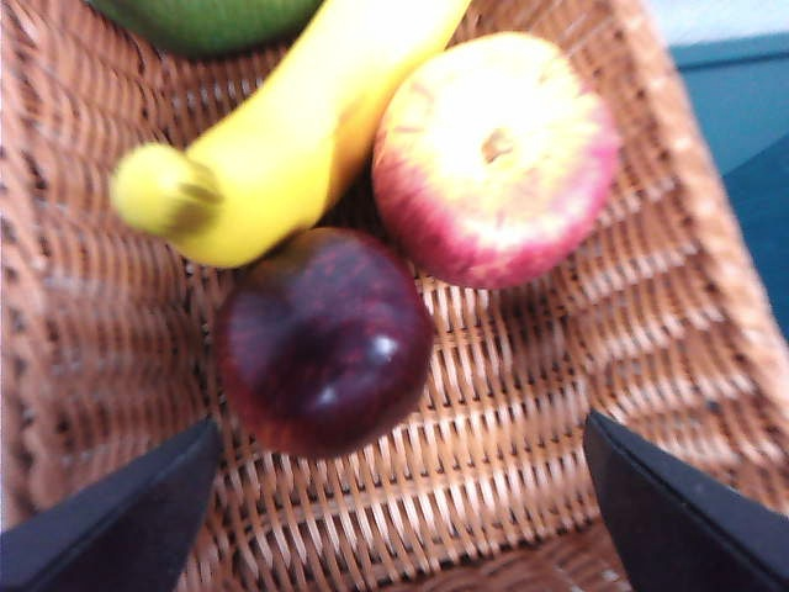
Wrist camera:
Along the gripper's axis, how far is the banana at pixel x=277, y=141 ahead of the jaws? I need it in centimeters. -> 4.9
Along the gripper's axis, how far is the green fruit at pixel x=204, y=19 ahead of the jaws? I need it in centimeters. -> 9.4
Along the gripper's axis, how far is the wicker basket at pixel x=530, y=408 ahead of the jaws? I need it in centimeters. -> 6.6
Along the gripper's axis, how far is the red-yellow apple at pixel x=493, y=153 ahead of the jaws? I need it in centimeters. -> 4.7
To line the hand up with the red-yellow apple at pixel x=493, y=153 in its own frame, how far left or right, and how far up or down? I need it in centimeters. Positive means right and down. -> 2.3, -5.5
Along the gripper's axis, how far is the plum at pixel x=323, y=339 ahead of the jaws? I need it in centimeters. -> 1.5
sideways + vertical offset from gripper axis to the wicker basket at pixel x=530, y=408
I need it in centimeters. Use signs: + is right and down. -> 4.4, 3.5
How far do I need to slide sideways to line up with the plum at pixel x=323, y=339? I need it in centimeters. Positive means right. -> -2.0
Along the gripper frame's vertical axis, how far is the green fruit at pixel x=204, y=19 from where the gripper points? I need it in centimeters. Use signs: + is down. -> -9.1
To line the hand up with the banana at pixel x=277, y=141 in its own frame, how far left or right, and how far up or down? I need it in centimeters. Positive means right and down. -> -3.4, -5.8
